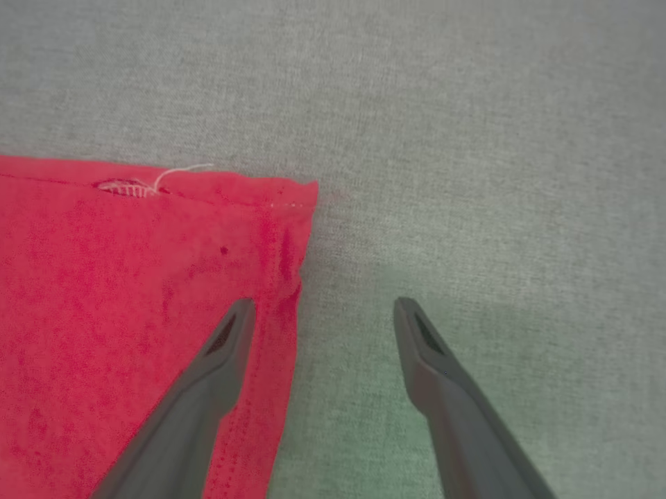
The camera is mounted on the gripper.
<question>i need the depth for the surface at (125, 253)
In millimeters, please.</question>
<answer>121 mm</answer>
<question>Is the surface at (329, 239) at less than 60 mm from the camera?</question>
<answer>Nope</answer>
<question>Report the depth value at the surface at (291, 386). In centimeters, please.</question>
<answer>12.3 cm</answer>
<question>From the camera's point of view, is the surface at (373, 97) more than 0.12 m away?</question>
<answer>Yep</answer>
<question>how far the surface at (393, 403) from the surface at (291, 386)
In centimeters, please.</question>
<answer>3.7 cm</answer>
